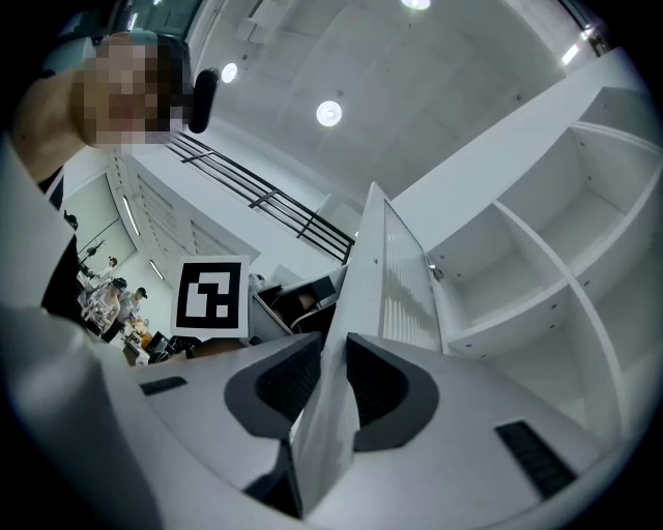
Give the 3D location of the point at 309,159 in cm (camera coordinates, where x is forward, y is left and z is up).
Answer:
(364.7, 62.3, 262.6)

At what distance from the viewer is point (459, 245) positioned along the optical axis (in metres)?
0.432

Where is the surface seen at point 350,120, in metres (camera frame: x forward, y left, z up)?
(3.049, -0.423, 3.411)

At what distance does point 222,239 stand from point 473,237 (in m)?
2.204

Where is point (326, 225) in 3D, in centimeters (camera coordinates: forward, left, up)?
(275.0, 11.3, 63.7)

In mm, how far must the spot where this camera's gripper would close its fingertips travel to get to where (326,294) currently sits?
52

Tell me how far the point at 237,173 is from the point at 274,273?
2.260 meters

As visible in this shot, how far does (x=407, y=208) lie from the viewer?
1504mm

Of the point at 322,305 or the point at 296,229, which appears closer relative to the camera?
the point at 322,305

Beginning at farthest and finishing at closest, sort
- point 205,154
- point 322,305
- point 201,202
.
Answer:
1. point 205,154
2. point 201,202
3. point 322,305

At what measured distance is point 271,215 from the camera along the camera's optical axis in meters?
2.220

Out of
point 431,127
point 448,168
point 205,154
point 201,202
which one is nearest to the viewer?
point 448,168

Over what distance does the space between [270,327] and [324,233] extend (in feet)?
8.706

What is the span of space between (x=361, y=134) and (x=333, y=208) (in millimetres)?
2061

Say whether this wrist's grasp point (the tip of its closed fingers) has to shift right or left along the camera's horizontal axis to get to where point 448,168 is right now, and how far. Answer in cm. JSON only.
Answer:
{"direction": "right", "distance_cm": 111.7}

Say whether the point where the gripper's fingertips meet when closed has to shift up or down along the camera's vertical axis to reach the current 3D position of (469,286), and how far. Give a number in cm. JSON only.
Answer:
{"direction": "down", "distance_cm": 4.4}

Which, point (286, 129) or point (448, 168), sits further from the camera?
point (286, 129)

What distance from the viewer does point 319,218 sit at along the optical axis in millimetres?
2727

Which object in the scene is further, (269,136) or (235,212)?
(269,136)

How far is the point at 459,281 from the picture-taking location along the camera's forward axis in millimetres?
521

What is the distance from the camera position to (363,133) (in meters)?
3.225

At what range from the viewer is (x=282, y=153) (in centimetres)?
346.9

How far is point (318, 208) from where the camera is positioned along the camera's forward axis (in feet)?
11.584

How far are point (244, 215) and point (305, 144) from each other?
9.798 feet

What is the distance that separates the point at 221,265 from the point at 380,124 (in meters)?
4.641

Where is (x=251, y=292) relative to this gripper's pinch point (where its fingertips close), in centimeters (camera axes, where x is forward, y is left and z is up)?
(1.0, 5.9, 2.8)

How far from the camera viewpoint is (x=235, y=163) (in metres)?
2.455
